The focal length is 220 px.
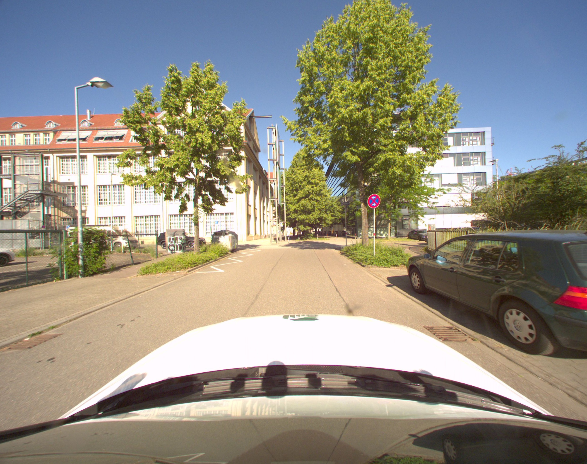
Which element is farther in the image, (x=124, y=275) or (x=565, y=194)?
(x=565, y=194)

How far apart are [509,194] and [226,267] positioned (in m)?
15.8

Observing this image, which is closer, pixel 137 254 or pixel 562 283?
pixel 562 283

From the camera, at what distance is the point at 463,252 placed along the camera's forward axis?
3.73 m

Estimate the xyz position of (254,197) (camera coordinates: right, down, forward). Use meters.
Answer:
(-9.03, -6.80, 46.12)

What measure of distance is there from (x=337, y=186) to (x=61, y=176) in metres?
47.2

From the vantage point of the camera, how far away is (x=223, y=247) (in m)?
14.1

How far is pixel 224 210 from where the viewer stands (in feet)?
116

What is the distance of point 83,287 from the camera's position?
6.68 metres

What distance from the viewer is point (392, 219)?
3478 cm

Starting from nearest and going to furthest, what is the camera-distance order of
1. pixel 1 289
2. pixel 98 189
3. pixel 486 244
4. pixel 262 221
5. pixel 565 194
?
pixel 486 244 < pixel 1 289 < pixel 565 194 < pixel 98 189 < pixel 262 221

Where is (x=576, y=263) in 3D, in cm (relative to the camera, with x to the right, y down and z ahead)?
(352, 41, 278)

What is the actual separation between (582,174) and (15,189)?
61.0m

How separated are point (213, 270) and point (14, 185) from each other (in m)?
51.8

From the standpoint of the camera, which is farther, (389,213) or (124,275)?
(389,213)

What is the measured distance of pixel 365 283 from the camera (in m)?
6.34

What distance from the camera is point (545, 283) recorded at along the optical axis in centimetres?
251

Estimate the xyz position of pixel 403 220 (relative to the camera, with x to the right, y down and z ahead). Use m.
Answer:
(17.31, -1.65, 35.80)

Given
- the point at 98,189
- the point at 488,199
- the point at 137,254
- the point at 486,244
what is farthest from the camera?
the point at 98,189

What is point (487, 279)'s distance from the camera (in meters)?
3.22

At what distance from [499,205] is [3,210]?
52784 millimetres

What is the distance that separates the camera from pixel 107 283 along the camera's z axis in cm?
727

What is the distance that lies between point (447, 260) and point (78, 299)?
8473 millimetres
